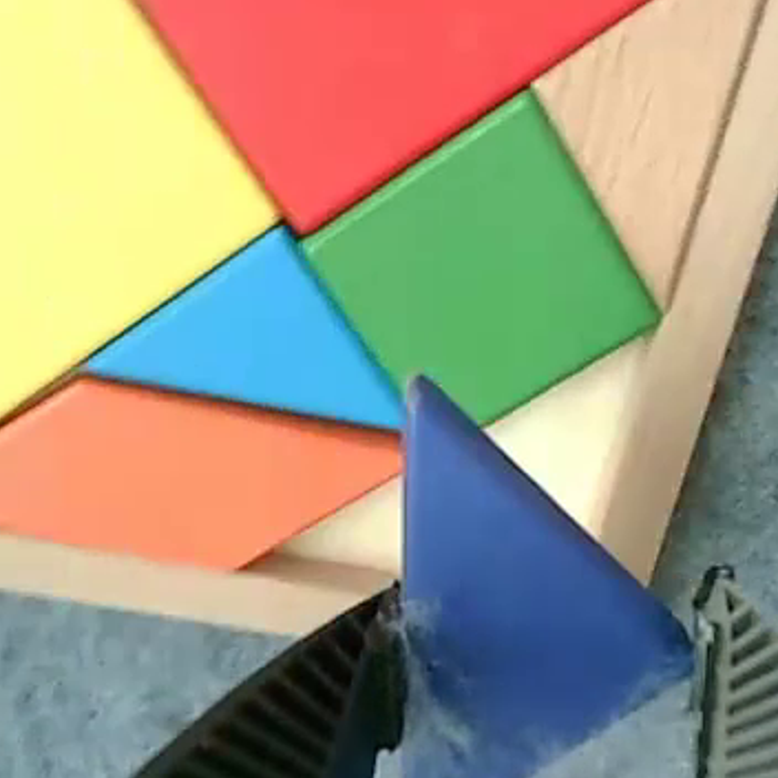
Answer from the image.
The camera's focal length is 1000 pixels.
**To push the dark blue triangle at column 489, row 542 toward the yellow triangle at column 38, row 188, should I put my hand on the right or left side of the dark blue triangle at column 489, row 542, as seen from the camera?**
Right.

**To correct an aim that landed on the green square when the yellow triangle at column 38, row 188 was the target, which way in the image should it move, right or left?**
Left.

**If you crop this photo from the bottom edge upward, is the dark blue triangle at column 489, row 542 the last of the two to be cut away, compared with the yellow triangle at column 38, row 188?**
No.

